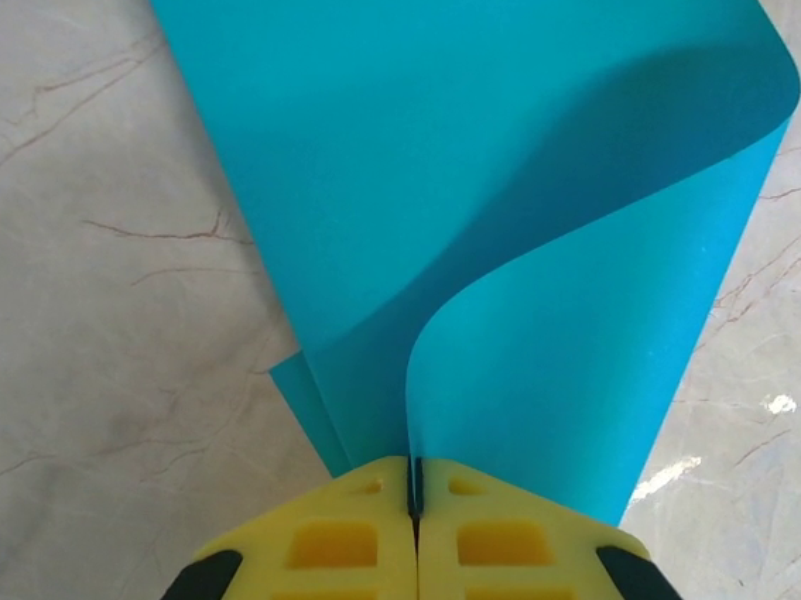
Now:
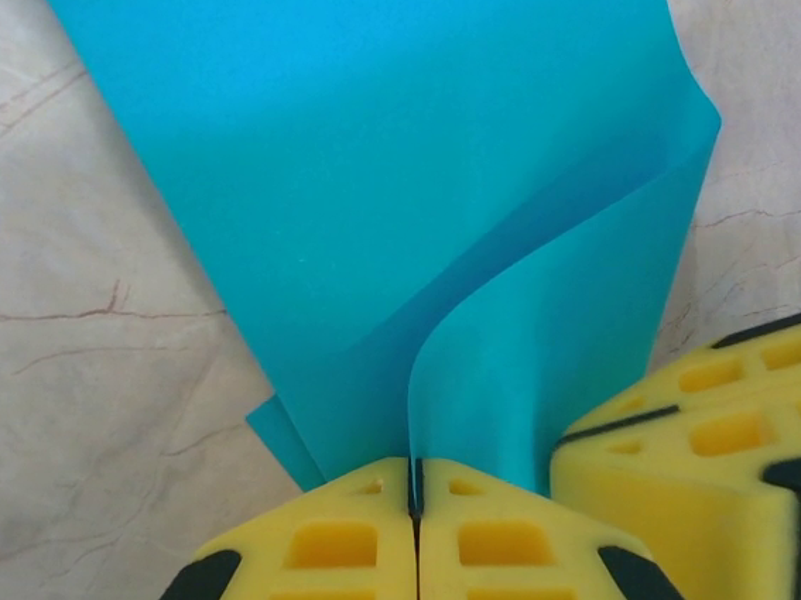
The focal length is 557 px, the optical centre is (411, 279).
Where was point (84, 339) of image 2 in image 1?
[189, 259]
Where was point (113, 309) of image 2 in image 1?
[216, 233]
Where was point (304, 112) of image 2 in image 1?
[392, 61]
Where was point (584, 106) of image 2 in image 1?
[652, 70]
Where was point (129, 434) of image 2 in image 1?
[223, 349]
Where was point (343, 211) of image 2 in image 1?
[423, 156]
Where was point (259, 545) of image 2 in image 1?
on the gripper
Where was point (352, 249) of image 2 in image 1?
[429, 192]
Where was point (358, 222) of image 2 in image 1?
[436, 167]
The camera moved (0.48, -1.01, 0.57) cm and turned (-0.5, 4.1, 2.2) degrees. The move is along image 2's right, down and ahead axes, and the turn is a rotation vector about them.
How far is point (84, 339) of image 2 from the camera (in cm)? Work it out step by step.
Same point in image 1: (189, 259)
Lens distortion: small
Without the rotation = (189, 259) rotated by (0.5, -4.1, -2.2) degrees = (141, 263)
Disparity in y = 263 - 339 = -76 px
Pixels from centre = 263 - 279 = -16 px
Depth = (focal length × move down - pixels from centre × move ahead) / disparity = (557 × (-1.01) - (-16) × 0.57) / (-76) = (-562.57 - (-9.12)) / (-76) = -553.45 / (-76) = 7.3 cm
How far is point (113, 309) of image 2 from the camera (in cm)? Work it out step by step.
Same point in image 1: (216, 233)
Lens distortion: small
Without the rotation = (216, 233) rotated by (0.5, -4.1, -2.2) degrees = (168, 235)
Disparity in y = 235 - 309 = -74 px
Pixels from centre = 235 - 279 = -44 px
Depth = (focal length × move down - pixels from centre × move ahead) / disparity = (557 × (-1.01) - (-44) × 0.57) / (-74) = (-562.57 - (-25.08)) / (-74) = -537.49 / (-74) = 7.3 cm
